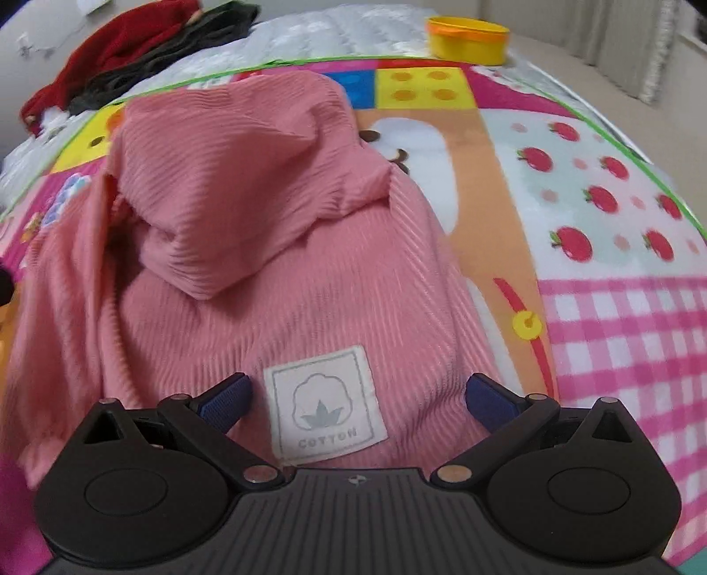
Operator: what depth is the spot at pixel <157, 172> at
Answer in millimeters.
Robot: About 122 mm.
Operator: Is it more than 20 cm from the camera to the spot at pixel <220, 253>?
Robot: Nope
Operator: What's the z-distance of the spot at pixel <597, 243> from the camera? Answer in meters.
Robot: The depth is 0.175 m.
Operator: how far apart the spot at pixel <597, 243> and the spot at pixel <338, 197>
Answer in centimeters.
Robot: roughly 17.2 cm
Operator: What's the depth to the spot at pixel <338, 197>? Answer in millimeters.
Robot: I'd estimate 184 mm.
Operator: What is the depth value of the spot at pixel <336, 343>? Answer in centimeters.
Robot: Estimated at 14.2 cm.
